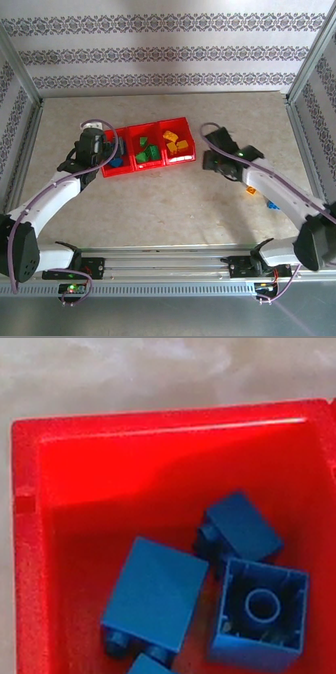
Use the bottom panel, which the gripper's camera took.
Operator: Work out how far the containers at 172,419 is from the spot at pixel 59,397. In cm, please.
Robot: 11.6cm
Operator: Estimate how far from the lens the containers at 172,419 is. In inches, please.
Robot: 9.2in
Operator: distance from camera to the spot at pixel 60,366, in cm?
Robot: 33.9cm
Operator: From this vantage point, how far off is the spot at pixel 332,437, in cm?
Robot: 23.4cm
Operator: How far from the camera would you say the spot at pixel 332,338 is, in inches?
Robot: 14.3in
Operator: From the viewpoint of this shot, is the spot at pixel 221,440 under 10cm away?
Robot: No
